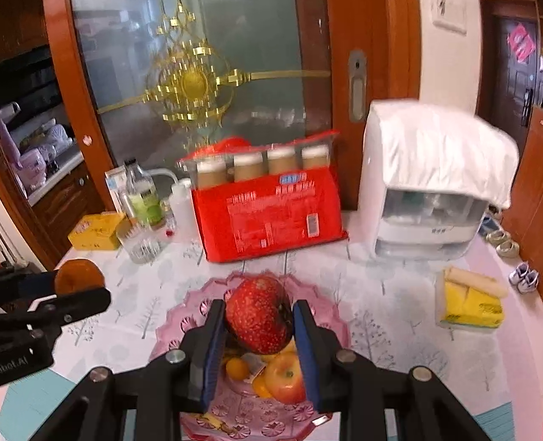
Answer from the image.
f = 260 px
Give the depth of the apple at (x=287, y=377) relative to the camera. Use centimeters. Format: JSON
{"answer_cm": 26.4}
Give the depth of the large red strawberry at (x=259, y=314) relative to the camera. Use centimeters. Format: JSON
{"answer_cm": 10.4}
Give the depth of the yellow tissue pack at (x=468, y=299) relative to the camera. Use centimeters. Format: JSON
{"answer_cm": 32.6}
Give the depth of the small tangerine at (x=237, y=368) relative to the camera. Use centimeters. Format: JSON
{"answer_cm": 31.8}
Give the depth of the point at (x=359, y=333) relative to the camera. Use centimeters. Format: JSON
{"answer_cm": 37.7}
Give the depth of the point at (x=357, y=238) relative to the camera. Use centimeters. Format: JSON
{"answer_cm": 55.1}
